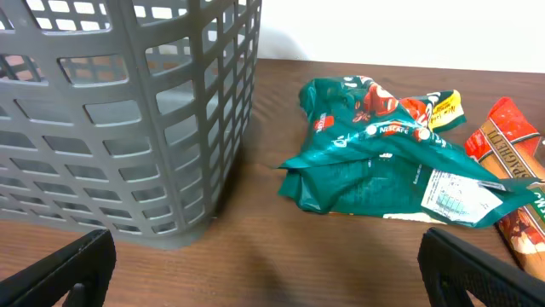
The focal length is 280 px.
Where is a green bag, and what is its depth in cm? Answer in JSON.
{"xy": [377, 167], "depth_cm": 25.0}
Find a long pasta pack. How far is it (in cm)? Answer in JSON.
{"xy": [504, 145], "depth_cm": 29.8}
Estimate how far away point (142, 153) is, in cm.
15.6
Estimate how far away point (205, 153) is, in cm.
19.5
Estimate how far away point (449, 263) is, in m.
0.078
